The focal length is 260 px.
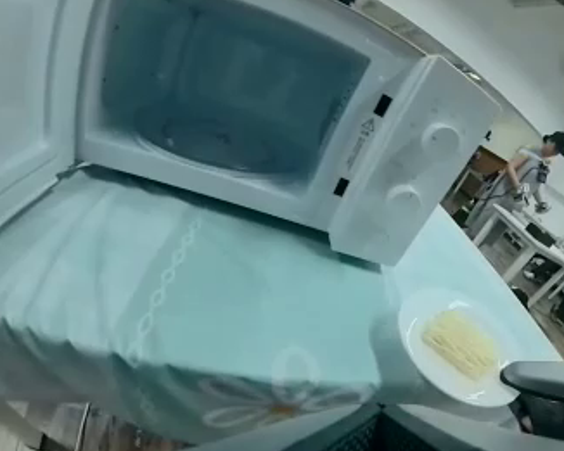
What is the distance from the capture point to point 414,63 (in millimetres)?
227

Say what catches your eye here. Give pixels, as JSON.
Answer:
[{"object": "microwave", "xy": [244, 99]}, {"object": "plate", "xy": [454, 346]}]

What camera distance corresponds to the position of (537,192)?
1581mm

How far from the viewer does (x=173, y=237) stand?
278 millimetres

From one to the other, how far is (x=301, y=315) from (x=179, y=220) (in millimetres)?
172

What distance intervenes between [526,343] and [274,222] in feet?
1.557

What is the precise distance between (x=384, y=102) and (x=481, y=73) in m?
4.397

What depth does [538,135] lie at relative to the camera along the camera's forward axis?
3.112 meters

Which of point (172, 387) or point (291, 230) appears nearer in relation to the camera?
point (172, 387)

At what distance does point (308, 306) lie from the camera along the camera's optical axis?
247mm

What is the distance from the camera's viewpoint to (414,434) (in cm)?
5.8

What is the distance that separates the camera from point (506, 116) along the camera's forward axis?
341.2 cm

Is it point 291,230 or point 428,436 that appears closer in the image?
point 428,436

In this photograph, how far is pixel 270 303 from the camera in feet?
0.785

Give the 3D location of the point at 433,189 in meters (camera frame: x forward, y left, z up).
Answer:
(0.258, -0.163, 0.047)

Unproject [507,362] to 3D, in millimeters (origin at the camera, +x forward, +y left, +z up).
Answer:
(170, -220, -136)

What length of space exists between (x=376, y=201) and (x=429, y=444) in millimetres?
255

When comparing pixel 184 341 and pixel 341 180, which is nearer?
pixel 184 341
